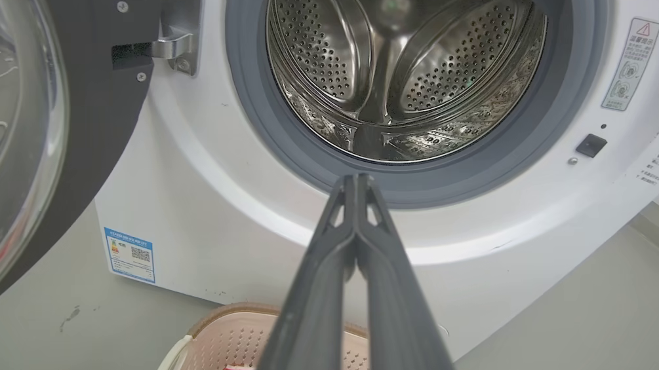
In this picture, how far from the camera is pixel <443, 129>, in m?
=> 0.684 m
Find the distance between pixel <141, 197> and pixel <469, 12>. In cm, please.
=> 63.5 cm
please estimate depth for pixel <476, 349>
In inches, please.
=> 25.5 in
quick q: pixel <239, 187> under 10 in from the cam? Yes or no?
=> no
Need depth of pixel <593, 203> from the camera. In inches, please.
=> 12.8 in
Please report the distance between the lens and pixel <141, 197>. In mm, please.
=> 425 mm
